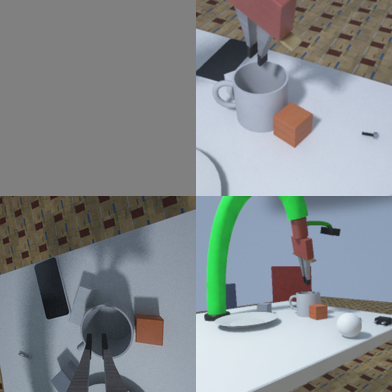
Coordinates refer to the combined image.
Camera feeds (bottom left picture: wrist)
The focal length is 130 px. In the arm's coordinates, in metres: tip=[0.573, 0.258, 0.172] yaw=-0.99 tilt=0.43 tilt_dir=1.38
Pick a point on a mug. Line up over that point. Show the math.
Mug: pixel (109, 326)
Spot straight below the gripper: (112, 321)
Offset right in the image ≈ -0.007 m
Offset up in the image ≈ -0.012 m
Image right, in the arm's axes = (cos(yaw), sin(yaw)) = (cos(-0.99), sin(-0.99)) = (0.549, -0.836)
Image up, in the arm's axes = (-sin(yaw), cos(yaw)) = (0.836, 0.549)
Move = offset right · image right + offset up · image up = -0.007 · (0.549, -0.836) + (-0.012) · (0.836, 0.549) = (-0.014, -0.001) m
Goal = tip + move = (0.573, 0.258) + (-0.014, -0.001) = (0.559, 0.257) m
Distance to move = √((-0.014)² + (-0.001)²) = 0.014 m
Lined up before moving (within 0.02 m)? 0.014 < 0.02, so yes
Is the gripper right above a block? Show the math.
Block: pixel (82, 303)
Spot straight below the gripper: (112, 321)
Offset right in the image ≈ -0.054 m
Offset up in the image ≈ 0.040 m
Image right, in the arm's axes = (cos(yaw), sin(yaw)) = (cos(-0.99), sin(-0.99)) = (0.549, -0.836)
Image up, in the arm's axes = (-sin(yaw), cos(yaw)) = (0.836, 0.549)
Move = offset right · image right + offset up · image up = -0.054 · (0.549, -0.836) + 0.040 · (0.836, 0.549) = (0.004, 0.067) m
Goal = tip + move = (0.573, 0.258) + (0.004, 0.067) = (0.577, 0.325) m
Distance to move = √(0.004² + 0.067²) = 0.067 m
Lined up (within 0.02 m)? 0.067 ≥ 0.02, so no
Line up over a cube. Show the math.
Cube: pixel (149, 329)
Spot straight below the gripper: (112, 321)
Offset right in the image ≈ 0.073 m
Offset up in the image ≈ -0.001 m
Image right, in the arm's axes = (cos(yaw), sin(yaw)) = (cos(-0.99), sin(-0.99)) = (0.549, -0.836)
Image up, in the arm's axes = (-sin(yaw), cos(yaw)) = (0.836, 0.549)
Move = offset right · image right + offset up · image up = 0.073 · (0.549, -0.836) + (-0.001) · (0.836, 0.549) = (0.039, -0.062) m
Goal = tip + move = (0.573, 0.258) + (0.039, -0.062) = (0.612, 0.196) m
Distance to move = √(0.039² + (-0.062)²) = 0.073 m
Lined up before moving (within 0.02 m)? 0.073 ≥ 0.02, so no
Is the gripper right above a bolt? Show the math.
Bolt: pixel (25, 356)
Spot straight below the gripper: (112, 321)
Offset right in the image ≈ -0.243 m
Offset up in the image ≈ -0.113 m
Image right, in the arm's axes = (cos(yaw), sin(yaw)) = (cos(-0.99), sin(-0.99)) = (0.549, -0.836)
Image up, in the arm's axes = (-sin(yaw), cos(yaw)) = (0.836, 0.549)
Move = offset right · image right + offset up · image up = -0.243 · (0.549, -0.836) + (-0.113) · (0.836, 0.549) = (-0.228, 0.141) m
Goal = tip + move = (0.573, 0.258) + (-0.228, 0.141) = (0.345, 0.399) m
Distance to move = √((-0.228)² + 0.141²) = 0.268 m
Lined up (within 0.02 m)? 0.268 ≥ 0.02, so no
